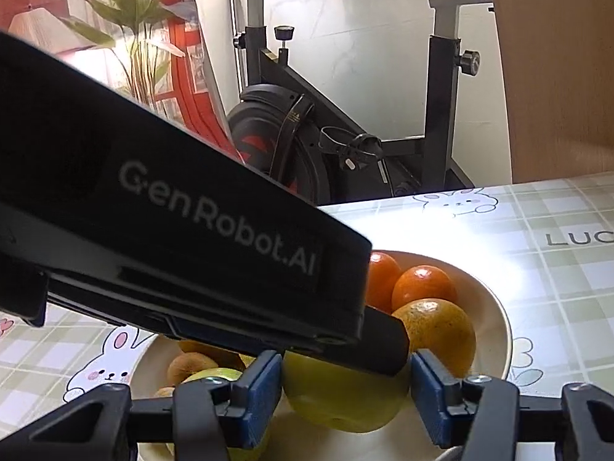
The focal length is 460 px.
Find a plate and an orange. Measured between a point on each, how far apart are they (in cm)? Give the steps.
Plate: pixel (303, 452), depth ≈ 18.4 cm
Orange: pixel (423, 280), depth ≈ 23.2 cm
Difference across the image ≈ 9.2 cm
Depth difference = 23.2 − 18.4 = 4.8 cm
Total distance = √(difference across the image² + depth difference²) = √(9.2² + 4.8²) = 10.4 cm
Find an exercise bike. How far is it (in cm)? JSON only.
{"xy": [289, 132], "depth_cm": 117.7}
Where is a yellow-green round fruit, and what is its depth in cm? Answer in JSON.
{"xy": [334, 397], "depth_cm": 12.3}
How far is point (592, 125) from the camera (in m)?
0.483
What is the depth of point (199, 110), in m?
1.205
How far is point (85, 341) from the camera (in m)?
0.308
